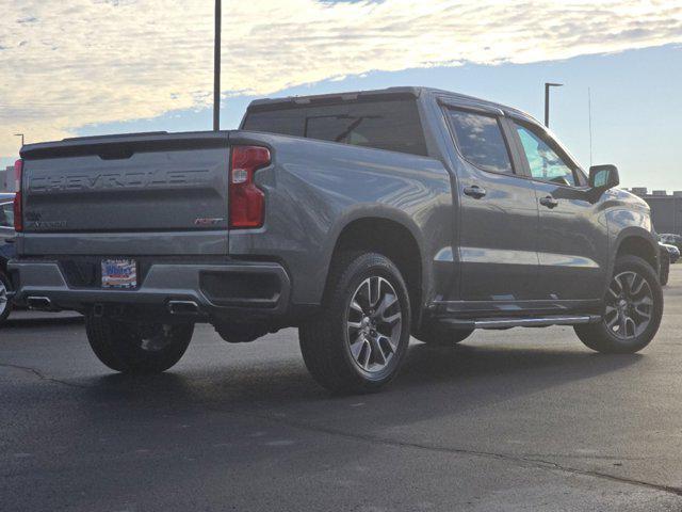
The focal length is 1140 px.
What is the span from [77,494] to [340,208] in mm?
2841

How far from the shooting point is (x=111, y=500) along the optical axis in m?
4.47

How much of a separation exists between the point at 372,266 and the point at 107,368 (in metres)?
2.66

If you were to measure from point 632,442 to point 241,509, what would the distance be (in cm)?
228

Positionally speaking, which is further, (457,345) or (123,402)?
(457,345)

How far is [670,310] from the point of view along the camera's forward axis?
16.1 m

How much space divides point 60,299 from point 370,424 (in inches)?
86.3

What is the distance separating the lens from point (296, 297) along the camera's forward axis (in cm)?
664

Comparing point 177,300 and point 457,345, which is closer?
point 177,300

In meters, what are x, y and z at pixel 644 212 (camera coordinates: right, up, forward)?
(2.72, 0.39, 10.24)

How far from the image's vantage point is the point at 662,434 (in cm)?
592

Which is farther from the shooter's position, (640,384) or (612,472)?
(640,384)

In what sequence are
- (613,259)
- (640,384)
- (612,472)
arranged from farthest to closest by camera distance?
(613,259), (640,384), (612,472)

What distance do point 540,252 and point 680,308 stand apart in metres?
8.61

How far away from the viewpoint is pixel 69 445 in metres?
5.59

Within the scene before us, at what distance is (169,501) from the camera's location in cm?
445

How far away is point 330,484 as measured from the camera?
475 centimetres

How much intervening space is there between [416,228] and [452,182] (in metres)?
0.58

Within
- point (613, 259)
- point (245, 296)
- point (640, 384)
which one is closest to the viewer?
point (245, 296)

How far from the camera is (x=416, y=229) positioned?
752 cm

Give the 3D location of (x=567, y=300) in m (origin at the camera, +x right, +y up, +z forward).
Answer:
(1.82, -0.35, 9.16)

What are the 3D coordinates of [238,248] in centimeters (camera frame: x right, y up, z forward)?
(-58, 5, 645)

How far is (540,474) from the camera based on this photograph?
4.96 m
